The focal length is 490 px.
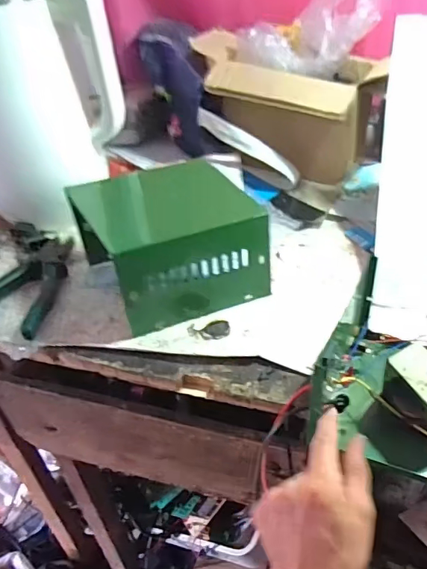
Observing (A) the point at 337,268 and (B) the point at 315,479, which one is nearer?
(B) the point at 315,479

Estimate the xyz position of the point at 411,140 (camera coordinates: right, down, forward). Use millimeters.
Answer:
(254, -174, 654)

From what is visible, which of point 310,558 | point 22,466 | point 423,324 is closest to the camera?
point 310,558

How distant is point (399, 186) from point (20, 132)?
1.537 feet

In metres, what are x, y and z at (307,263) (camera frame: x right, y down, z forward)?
(0.125, -0.023, 0.653)

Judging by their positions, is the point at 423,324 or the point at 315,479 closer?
the point at 315,479

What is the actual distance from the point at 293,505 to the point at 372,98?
673 mm

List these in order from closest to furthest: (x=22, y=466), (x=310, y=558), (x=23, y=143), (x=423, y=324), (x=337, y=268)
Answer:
(x=310, y=558) → (x=423, y=324) → (x=337, y=268) → (x=23, y=143) → (x=22, y=466)

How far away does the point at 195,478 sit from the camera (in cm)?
58.2

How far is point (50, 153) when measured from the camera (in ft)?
2.434

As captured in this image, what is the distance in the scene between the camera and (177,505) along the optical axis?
91.2cm

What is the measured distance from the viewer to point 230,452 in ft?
1.728

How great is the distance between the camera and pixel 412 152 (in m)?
0.653

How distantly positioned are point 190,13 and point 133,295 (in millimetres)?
591

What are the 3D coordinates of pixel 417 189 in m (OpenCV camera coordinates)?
(0.261, -0.115, 0.639)

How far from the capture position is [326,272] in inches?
24.58

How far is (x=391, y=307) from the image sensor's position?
57.1 cm

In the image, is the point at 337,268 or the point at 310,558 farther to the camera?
the point at 337,268

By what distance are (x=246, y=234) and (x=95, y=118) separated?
308mm

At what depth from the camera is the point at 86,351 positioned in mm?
542

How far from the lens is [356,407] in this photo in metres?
0.439

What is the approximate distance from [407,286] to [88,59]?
469mm

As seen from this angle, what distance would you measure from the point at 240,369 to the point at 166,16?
67.6cm
